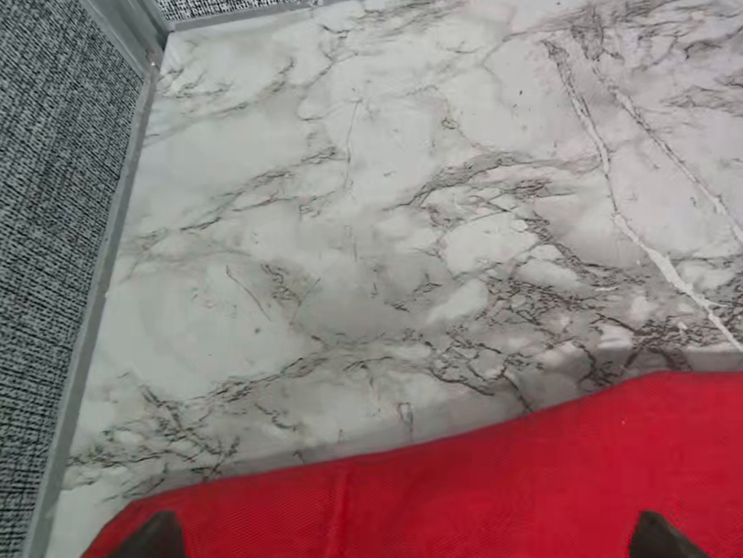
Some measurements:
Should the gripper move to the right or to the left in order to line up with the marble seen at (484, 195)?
right
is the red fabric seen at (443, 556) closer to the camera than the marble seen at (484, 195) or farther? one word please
closer
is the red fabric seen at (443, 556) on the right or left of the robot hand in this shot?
right
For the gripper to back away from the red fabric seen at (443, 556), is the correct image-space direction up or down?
up
